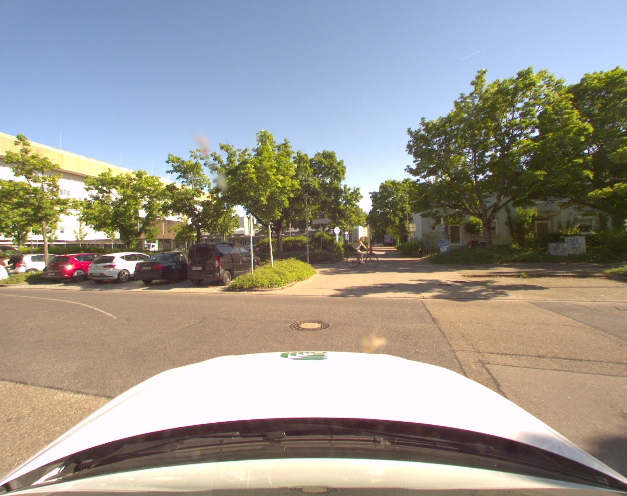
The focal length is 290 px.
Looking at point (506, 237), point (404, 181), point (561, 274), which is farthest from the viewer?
point (404, 181)

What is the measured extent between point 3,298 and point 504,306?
15909 millimetres

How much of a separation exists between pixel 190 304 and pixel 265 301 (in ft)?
6.94

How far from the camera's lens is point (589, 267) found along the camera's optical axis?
44.6 feet

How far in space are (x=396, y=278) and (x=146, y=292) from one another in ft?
32.5

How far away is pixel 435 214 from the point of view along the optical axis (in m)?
23.1

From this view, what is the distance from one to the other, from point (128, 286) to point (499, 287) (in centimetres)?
1458

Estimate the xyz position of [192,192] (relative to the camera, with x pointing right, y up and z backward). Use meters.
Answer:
(-9.98, 4.46, -23.08)

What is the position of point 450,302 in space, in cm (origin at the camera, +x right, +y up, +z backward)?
(350, -137, -761)

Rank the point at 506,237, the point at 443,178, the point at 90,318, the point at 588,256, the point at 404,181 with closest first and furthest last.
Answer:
1. the point at 90,318
2. the point at 588,256
3. the point at 443,178
4. the point at 506,237
5. the point at 404,181

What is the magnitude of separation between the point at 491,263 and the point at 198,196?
69.5 feet

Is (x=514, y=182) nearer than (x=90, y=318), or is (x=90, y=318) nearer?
(x=90, y=318)

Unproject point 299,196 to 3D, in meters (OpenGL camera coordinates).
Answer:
(-1.09, 3.71, -20.74)

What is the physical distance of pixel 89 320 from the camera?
6444 mm

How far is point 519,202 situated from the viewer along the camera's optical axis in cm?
2119

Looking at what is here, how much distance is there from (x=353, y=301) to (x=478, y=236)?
2333 cm

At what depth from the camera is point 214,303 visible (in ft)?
26.7

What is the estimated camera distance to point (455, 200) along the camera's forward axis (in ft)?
73.0

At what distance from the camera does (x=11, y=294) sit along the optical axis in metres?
11.0

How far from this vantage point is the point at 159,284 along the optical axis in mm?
12975

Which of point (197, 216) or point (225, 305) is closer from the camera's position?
point (225, 305)

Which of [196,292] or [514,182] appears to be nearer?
[196,292]

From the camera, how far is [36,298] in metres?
9.82
